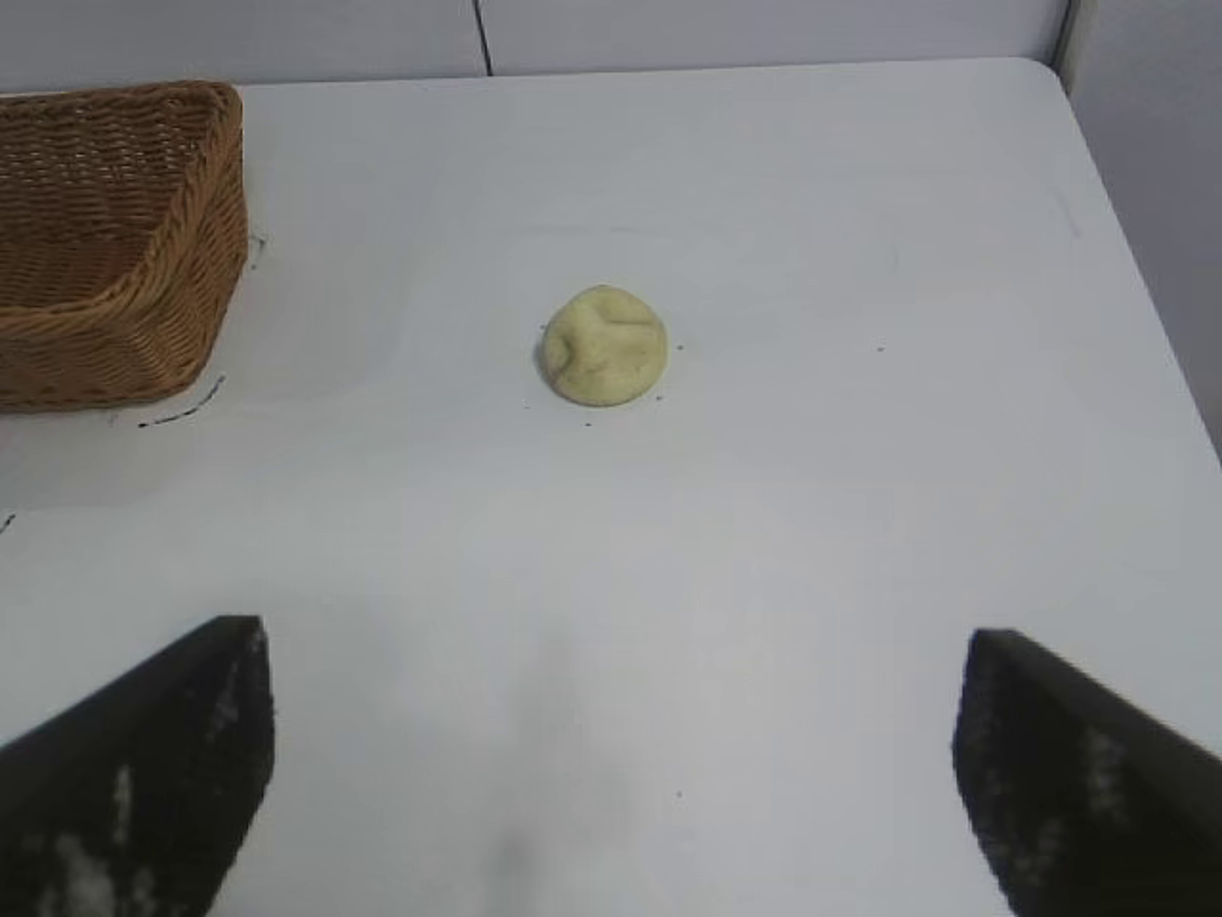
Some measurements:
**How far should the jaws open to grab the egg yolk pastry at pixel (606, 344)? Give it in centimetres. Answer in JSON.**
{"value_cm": 6.3}

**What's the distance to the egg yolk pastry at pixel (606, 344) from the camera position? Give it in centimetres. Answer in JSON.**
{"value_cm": 46.7}

